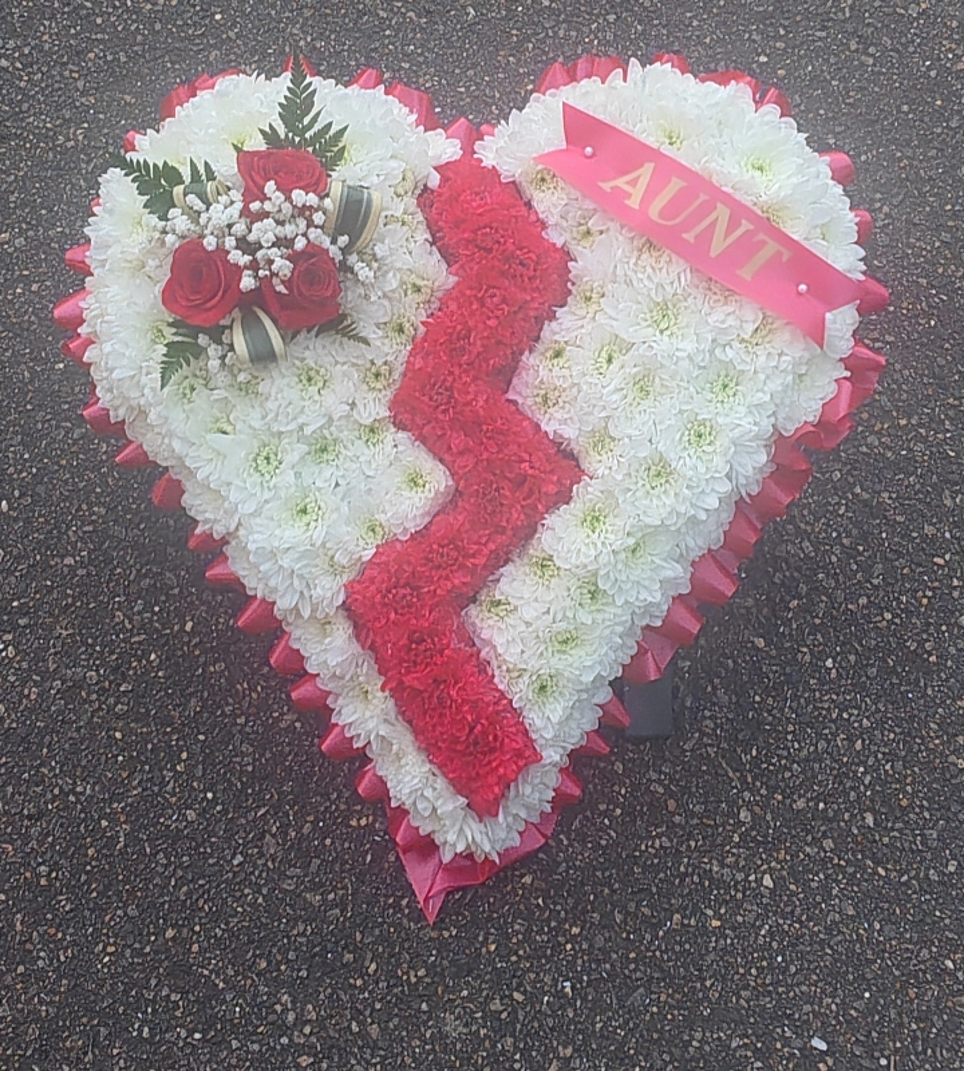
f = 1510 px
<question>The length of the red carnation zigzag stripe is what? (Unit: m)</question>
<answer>0.412 meters.</answer>
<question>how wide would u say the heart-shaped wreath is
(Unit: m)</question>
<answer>0.451 meters.</answer>
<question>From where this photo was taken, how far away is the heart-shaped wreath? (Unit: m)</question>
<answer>0.920 meters.</answer>
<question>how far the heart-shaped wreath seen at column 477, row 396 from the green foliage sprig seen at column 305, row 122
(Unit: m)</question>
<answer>0.199 meters.</answer>
